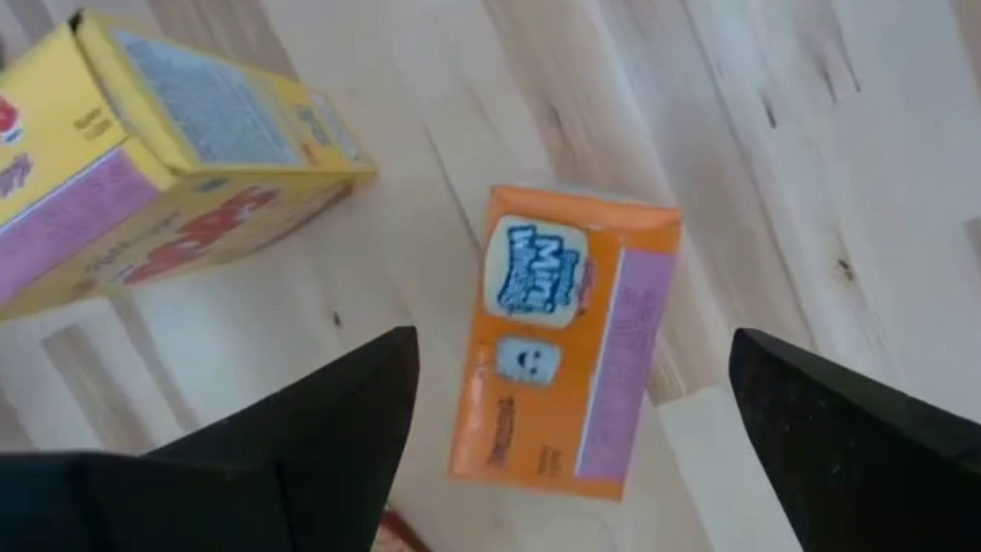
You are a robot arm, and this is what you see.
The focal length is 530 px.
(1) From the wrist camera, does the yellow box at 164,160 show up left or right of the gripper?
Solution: Left.
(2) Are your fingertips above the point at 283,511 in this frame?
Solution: Yes.
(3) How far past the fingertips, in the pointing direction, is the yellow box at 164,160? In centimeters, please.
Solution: 2.1 cm.
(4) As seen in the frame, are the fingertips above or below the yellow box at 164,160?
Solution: Below.
